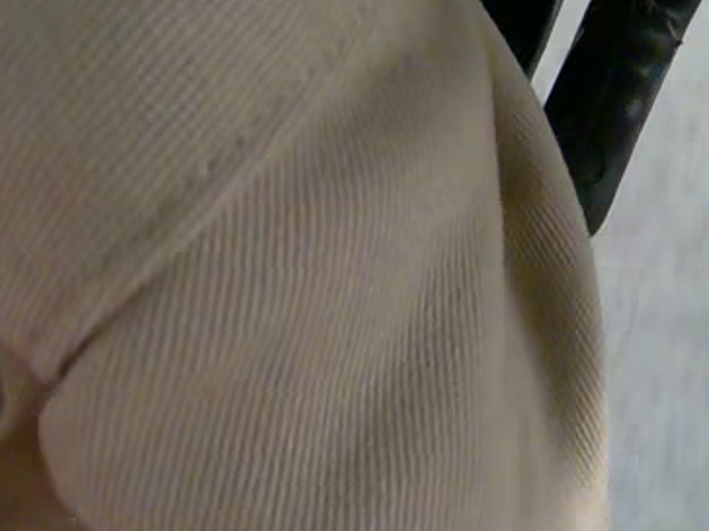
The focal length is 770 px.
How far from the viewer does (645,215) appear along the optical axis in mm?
486

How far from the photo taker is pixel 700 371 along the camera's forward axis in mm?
455

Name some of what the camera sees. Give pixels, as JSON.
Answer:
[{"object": "beige cloth", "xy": [288, 254]}]

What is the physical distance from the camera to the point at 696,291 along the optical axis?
1.536 feet

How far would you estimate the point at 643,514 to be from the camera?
441 mm
